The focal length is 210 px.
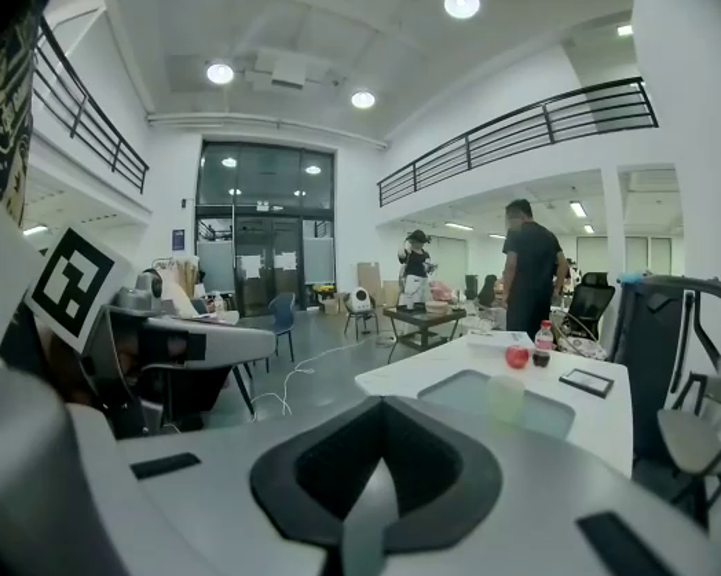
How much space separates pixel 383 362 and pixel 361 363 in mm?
261

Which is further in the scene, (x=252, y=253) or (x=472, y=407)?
(x=252, y=253)

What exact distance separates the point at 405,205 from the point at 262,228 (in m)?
3.630

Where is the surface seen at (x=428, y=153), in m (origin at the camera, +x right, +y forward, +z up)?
(1.456, 4.069, 3.049)

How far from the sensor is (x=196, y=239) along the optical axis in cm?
435.6

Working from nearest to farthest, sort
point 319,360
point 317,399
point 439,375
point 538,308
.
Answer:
point 439,375 < point 538,308 < point 317,399 < point 319,360

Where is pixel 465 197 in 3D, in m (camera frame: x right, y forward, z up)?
(1.871, 3.332, 1.679)

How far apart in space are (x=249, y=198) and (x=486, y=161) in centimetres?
527.8

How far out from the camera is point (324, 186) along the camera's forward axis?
5.579m

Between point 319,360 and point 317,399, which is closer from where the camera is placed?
point 317,399

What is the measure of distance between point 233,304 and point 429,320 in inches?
193.93

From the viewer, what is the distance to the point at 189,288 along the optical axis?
385.3 centimetres

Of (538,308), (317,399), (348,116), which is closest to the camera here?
(538,308)

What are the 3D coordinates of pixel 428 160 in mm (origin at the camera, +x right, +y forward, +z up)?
(1484, 4175, 2936)

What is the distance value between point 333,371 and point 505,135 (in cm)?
433.5

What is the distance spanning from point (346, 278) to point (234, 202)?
3487 millimetres

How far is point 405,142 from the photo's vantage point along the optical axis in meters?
4.829

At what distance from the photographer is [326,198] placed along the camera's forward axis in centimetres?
563.7

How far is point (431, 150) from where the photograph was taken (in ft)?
13.140

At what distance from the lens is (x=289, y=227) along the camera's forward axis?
5300 mm

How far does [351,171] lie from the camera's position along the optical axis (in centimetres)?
556.3

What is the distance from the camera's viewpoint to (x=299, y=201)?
5338 mm

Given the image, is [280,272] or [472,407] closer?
[472,407]
